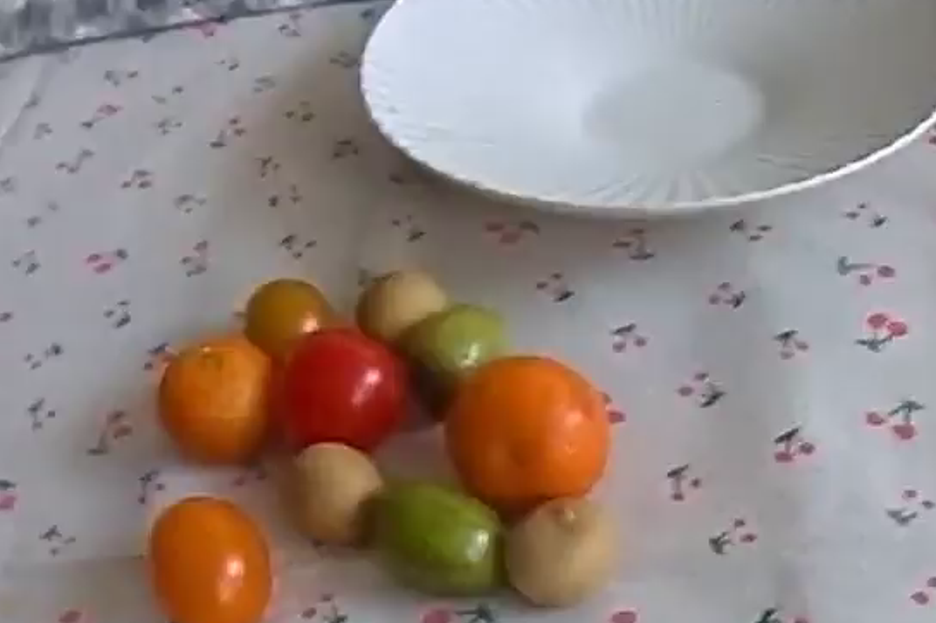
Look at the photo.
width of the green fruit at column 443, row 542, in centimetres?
3.4 cm
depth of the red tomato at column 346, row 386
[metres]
0.350 m
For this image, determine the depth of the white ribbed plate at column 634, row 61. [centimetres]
50.8 cm
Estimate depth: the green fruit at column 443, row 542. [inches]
12.5 in
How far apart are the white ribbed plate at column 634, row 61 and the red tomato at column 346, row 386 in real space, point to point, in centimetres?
22.2 cm
